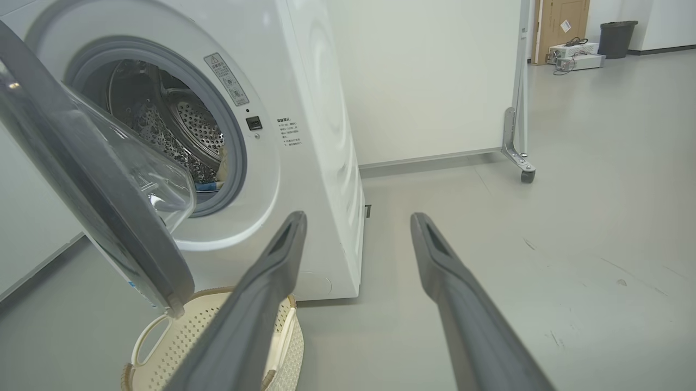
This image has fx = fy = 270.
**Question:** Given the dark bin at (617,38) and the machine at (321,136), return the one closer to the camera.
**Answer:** The machine

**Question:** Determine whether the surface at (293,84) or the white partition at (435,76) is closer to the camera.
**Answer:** The surface at (293,84)

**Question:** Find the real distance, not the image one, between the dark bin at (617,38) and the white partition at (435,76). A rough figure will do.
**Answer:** Approx. 2416 millimeters

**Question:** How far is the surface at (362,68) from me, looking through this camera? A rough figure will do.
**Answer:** Approx. 876 millimeters

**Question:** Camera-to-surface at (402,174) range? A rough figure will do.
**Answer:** Approx. 1120 millimeters

